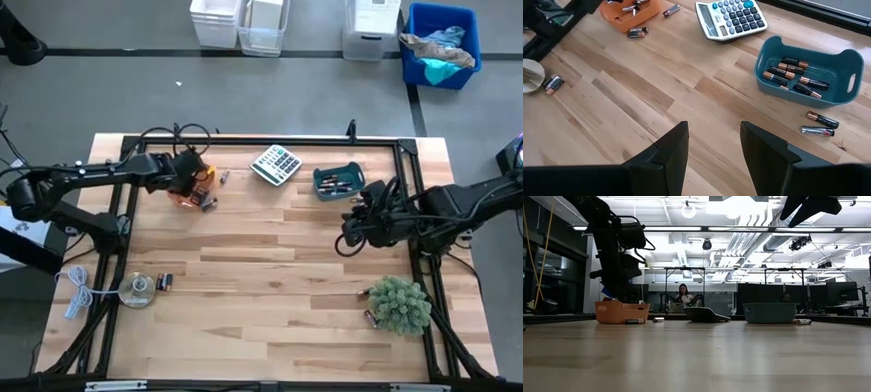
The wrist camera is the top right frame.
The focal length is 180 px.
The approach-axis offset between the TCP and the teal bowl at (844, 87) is 7.6 inches.
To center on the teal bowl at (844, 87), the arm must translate right.
